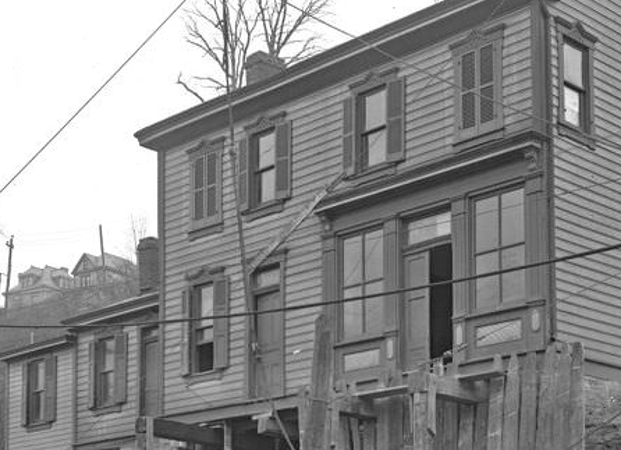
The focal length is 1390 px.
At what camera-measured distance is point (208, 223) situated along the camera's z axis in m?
29.5

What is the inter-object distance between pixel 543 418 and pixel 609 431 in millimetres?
1532

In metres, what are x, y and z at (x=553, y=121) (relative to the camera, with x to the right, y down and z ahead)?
(3.94, -1.67, 22.52)

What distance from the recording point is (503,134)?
23.2 meters

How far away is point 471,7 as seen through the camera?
78.3ft

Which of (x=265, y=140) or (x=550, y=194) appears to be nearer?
(x=550, y=194)

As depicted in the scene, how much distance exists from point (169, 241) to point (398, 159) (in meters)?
7.46

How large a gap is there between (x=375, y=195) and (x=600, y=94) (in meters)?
4.34

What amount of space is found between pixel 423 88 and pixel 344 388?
5.63 m

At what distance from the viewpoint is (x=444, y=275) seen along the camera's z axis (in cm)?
2407

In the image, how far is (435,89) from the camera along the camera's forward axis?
2469 centimetres

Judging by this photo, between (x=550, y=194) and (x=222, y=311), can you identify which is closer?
(x=550, y=194)

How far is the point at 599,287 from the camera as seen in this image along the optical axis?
22798 mm

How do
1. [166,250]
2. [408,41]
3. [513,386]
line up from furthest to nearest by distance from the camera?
[166,250] > [408,41] > [513,386]

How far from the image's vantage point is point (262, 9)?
169 ft

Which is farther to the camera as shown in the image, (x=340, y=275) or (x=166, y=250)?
(x=166, y=250)

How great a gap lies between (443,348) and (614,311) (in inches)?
120

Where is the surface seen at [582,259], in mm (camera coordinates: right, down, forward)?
(4430, 565, 22481)

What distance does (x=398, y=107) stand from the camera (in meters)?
25.3

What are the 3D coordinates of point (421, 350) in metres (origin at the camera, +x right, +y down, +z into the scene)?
(1.92, 2.17, 23.97)

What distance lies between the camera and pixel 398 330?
24.4m

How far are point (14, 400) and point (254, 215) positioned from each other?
13866mm

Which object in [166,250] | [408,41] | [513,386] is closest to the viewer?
[513,386]
